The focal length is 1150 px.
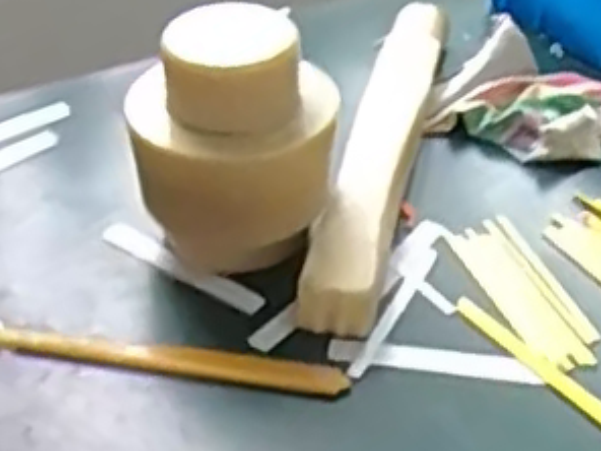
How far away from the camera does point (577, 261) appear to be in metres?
0.653

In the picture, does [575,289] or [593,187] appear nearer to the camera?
[575,289]

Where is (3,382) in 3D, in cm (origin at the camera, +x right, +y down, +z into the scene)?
(-14.4, 7.6, 56.4)

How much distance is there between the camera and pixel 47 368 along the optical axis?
22.43 inches

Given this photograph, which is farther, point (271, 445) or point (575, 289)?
point (575, 289)

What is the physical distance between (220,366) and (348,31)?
43.5cm

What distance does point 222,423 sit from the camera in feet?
1.798

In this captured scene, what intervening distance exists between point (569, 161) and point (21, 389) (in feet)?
1.190

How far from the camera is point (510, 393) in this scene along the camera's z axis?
1.857 feet

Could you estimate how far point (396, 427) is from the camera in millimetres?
547

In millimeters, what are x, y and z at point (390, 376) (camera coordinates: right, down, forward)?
(44, 73, 570)

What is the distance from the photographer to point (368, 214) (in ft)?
2.041

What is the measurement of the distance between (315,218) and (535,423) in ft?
0.523

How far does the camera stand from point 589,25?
0.807 m

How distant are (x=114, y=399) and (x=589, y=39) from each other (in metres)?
0.448

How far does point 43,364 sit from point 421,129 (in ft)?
0.956

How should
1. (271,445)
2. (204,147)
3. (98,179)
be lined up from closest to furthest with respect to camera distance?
(271,445) → (204,147) → (98,179)

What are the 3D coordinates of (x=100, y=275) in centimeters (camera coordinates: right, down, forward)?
(-10.8, 2.7, 62.6)

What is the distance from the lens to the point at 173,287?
63.2 centimetres

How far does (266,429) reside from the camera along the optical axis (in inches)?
21.47

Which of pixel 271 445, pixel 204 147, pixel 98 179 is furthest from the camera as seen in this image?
pixel 98 179

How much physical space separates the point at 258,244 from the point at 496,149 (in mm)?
213

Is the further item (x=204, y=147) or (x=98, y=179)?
(x=98, y=179)
